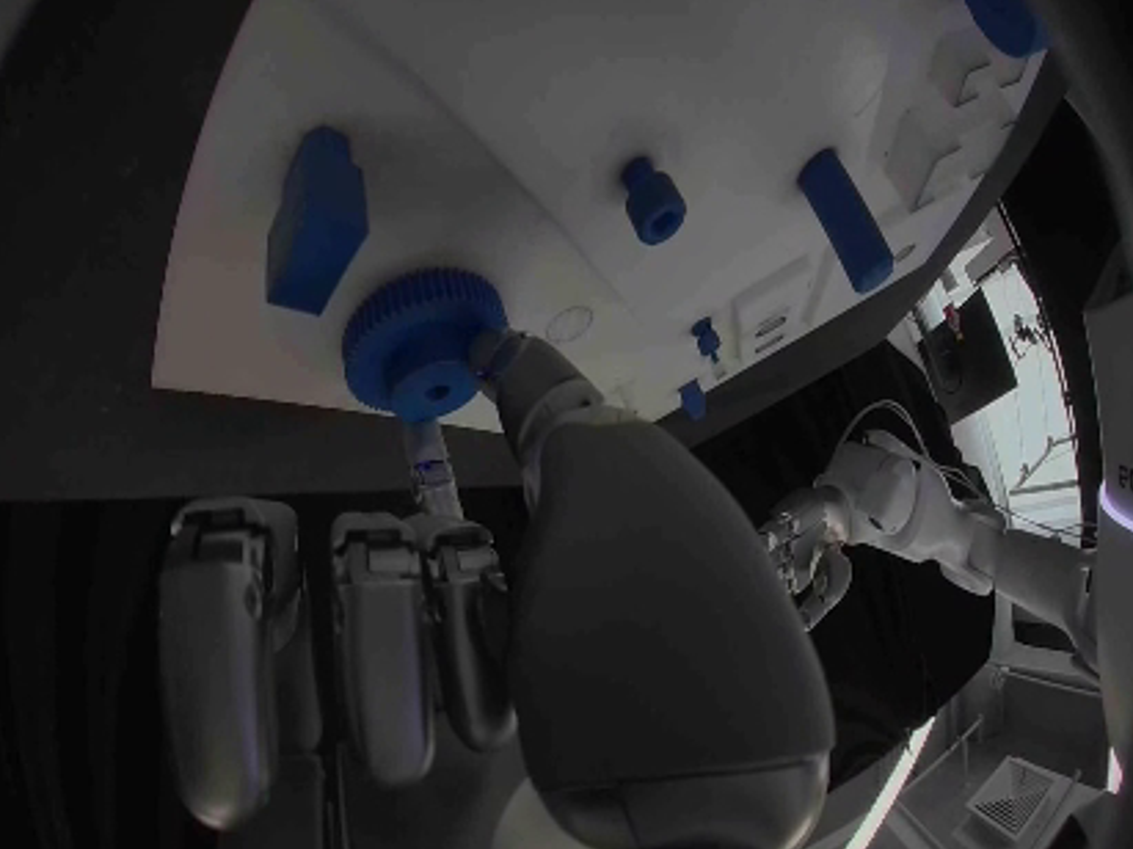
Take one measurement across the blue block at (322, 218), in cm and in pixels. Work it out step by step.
Physical size ≈ 3.0 cm
Edge pixels: (296, 308), (346, 136)
Apparent size = √((346 − 296)² + (308 − 136)²) = 179 px
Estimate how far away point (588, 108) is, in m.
0.061
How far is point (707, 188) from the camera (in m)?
0.088
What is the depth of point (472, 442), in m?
0.253
